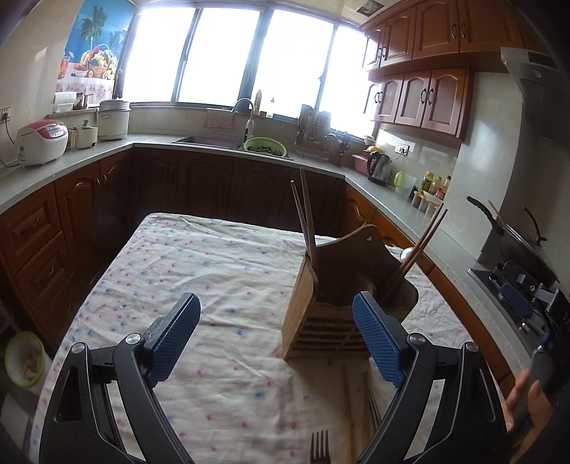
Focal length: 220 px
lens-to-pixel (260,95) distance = 5.1 feet
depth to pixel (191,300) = 0.3 feet
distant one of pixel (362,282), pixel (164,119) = pixel (164,119)
